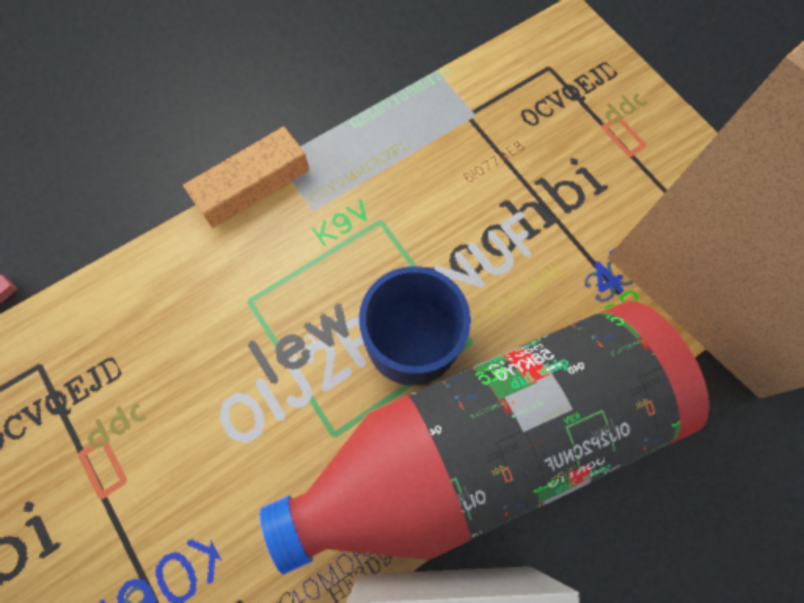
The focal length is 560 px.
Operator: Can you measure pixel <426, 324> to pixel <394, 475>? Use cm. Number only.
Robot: 10.8
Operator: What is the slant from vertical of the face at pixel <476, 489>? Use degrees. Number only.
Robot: 64
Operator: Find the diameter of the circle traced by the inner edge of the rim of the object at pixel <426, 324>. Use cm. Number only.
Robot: 4.8
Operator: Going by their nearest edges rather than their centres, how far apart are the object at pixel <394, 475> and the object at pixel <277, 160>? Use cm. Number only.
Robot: 14.8
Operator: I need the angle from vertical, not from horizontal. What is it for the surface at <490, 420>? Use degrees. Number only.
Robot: 78
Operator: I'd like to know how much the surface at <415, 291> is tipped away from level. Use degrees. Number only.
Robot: 87
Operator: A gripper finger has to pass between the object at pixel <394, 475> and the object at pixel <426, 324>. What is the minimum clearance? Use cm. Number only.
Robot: 0.5
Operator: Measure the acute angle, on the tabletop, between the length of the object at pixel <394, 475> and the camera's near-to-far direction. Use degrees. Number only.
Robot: 65
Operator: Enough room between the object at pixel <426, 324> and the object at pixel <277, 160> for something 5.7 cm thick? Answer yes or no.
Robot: yes
